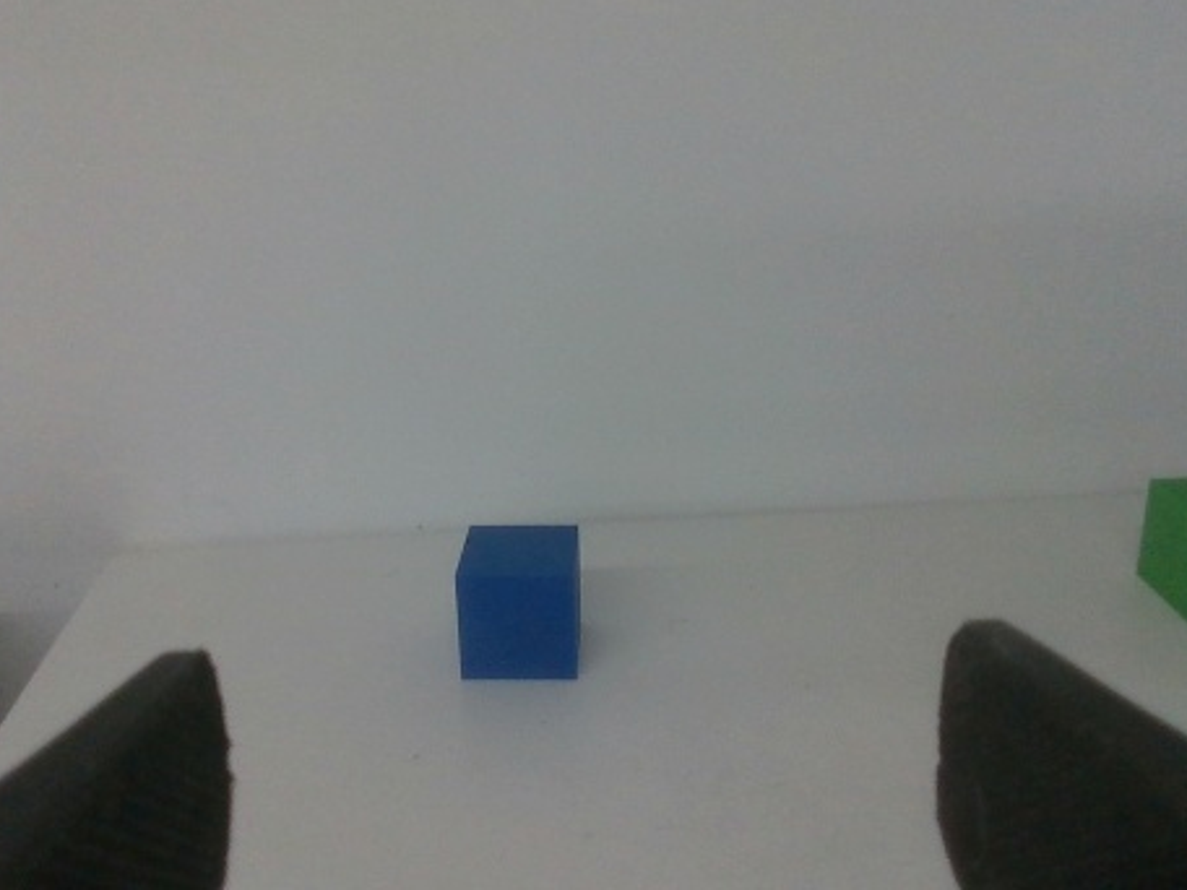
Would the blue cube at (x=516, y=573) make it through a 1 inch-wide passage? No.
